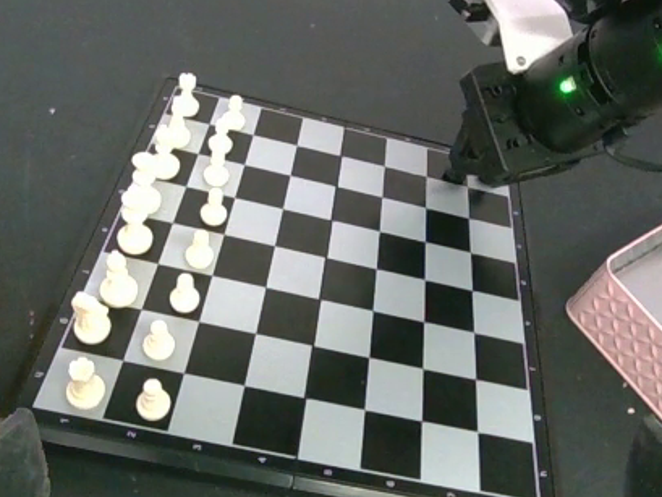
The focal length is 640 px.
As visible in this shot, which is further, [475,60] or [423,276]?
[475,60]

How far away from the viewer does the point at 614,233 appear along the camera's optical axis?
49.0 cm

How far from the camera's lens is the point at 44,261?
1.210 ft

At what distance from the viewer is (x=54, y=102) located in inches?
17.69

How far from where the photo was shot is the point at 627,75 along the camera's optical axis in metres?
0.291

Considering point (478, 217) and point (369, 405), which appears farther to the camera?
point (478, 217)

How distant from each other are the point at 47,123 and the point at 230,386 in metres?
0.237

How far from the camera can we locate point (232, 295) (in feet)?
1.189

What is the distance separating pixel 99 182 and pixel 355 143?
18.0 centimetres

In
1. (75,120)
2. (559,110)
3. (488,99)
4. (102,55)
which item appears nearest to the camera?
(559,110)

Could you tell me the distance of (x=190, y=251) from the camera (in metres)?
0.367

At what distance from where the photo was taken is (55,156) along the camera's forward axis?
0.419m

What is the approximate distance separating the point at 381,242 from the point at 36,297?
207mm

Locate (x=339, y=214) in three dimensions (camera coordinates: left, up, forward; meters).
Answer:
(-0.005, 0.022, 0.419)

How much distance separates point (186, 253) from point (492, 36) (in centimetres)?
22.5

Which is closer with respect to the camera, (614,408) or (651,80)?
(651,80)

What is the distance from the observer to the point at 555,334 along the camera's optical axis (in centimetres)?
41.6

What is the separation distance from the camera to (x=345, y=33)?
22.96 inches

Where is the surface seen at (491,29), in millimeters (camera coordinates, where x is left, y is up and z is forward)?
(-97, 132, 381)

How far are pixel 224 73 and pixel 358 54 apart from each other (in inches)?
5.06

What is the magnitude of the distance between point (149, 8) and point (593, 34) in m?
0.384

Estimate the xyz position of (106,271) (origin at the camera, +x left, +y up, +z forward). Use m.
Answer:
(0.125, -0.013, 0.353)

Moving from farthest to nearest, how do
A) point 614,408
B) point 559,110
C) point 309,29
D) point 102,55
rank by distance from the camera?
point 309,29 > point 102,55 > point 614,408 > point 559,110
